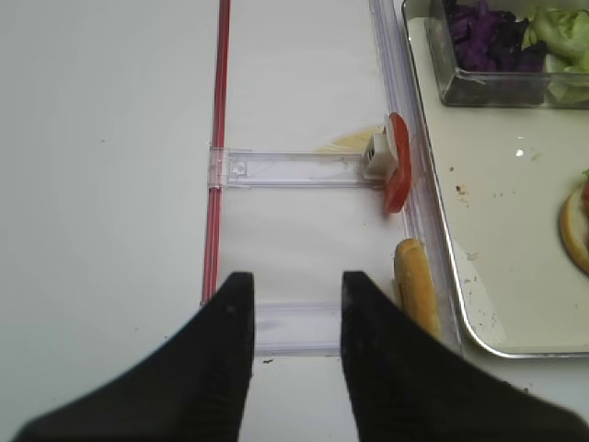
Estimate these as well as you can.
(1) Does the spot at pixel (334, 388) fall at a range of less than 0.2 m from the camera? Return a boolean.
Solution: false
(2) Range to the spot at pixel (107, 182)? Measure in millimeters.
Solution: It's 378 mm away.
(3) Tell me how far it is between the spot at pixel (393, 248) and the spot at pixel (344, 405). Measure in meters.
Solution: About 0.125 m, straight-line.
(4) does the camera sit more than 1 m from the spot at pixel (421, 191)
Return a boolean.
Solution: false
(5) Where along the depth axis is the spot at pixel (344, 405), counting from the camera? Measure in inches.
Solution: Approximately 12.3 in.
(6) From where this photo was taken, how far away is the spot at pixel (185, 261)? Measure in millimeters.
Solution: It's about 351 mm away.
